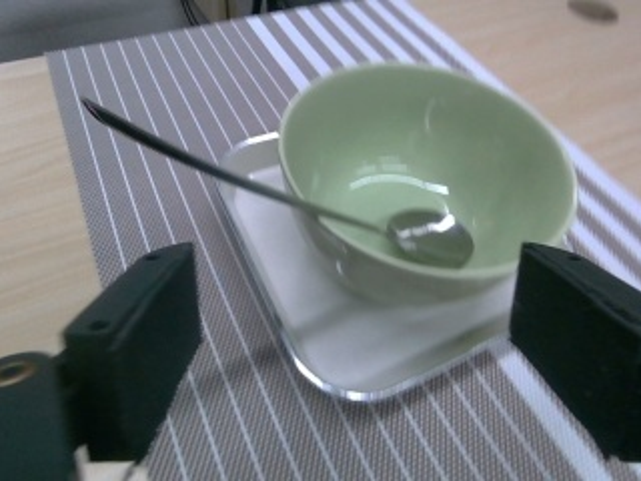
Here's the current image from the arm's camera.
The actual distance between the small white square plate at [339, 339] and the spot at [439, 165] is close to 10.7 centimeters.
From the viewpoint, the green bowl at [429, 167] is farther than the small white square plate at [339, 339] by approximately 3.7 centimeters.
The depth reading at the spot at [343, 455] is 16.9 centimeters.
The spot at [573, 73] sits 35.0 centimeters from the camera.
